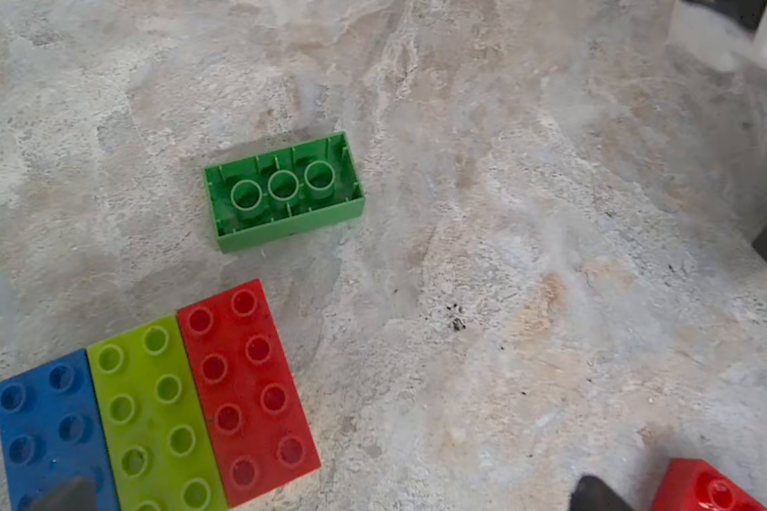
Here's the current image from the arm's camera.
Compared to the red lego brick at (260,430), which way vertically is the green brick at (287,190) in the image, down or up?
Up

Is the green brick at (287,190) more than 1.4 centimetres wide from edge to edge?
Yes

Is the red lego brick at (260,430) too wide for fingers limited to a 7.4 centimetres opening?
No

